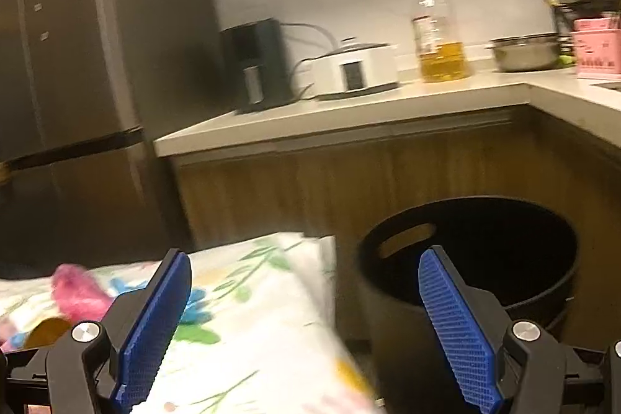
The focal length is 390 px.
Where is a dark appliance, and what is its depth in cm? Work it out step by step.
Position in the image: (255, 51)
Edges: (227, 72), (287, 59)
Apparent size = sqrt((287 - 227)^2 + (72 - 59)^2) = 61 px
Physical size: about 21.2 cm
Distance = focal length * physical size / apparent size = 390 * 21.2 / 61 = 135.5 cm
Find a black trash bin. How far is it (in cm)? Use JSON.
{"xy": [510, 247], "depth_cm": 40.4}
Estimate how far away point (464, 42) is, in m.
1.274
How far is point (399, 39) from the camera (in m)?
1.330
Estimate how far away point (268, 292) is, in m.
0.471
